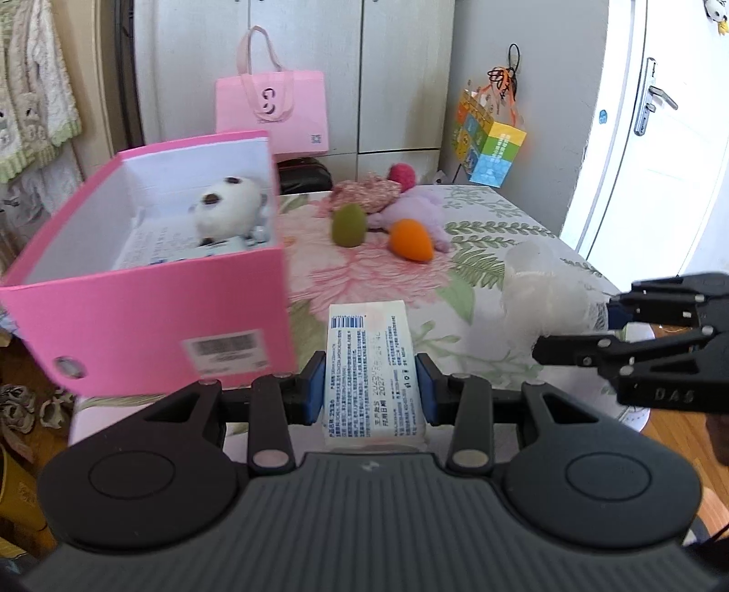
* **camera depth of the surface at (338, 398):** 12.6 cm.
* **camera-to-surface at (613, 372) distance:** 13.4 cm.
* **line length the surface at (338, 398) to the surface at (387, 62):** 113.6 cm.
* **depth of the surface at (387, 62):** 95.8 cm.
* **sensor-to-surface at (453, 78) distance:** 106.9 cm.
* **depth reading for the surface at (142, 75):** 68.9 cm.
